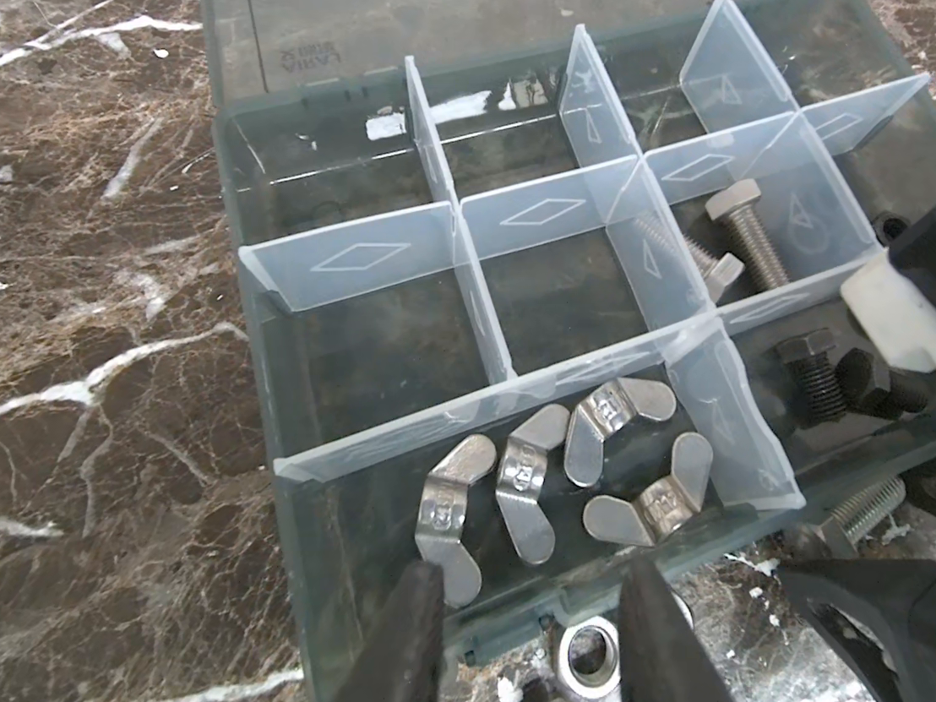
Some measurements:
Query: For the quickest grab of the silver screw at [861, 513], should the gripper parked at the right or left edge of the picture be used?
Result: right
Query: Scanning the image from left to right, would you reach the silver screw at [861, 513] before or after the gripper?
Result: after
Query: If this image were projected onto a see-through screen, is the dark grey organizer box at [286, 537] on the left or right for viewers behind the screen?
Result: right
